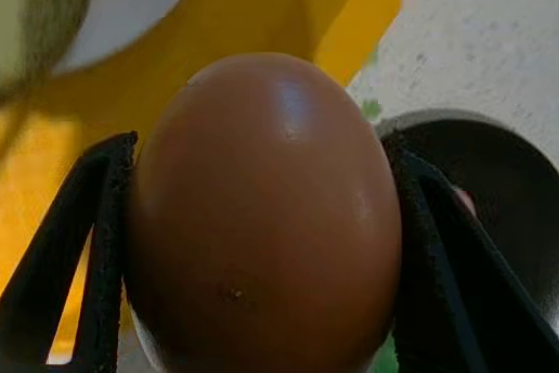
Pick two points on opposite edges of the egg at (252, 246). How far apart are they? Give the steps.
Actual size ~ 3.8 cm
Edges: (128, 246), (401, 246)
Apparent size = 401 - 128 = 273 px
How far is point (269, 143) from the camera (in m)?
0.091
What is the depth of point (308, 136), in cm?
9.2
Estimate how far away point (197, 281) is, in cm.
9.1
